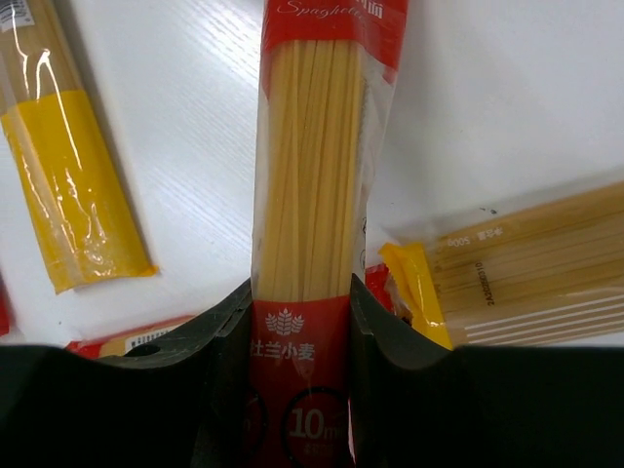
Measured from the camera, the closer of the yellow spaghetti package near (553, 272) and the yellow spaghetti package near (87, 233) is the yellow spaghetti package near (553, 272).
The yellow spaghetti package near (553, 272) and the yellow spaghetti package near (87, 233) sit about 12.8 inches from each other.
